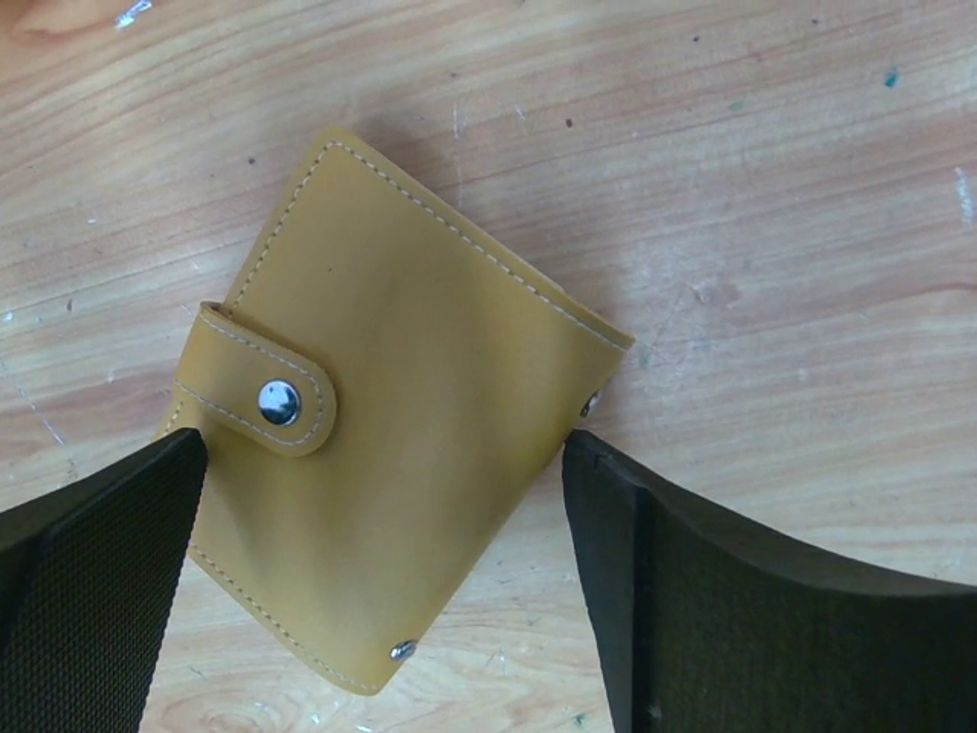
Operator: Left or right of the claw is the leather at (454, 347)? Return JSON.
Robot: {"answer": "right"}
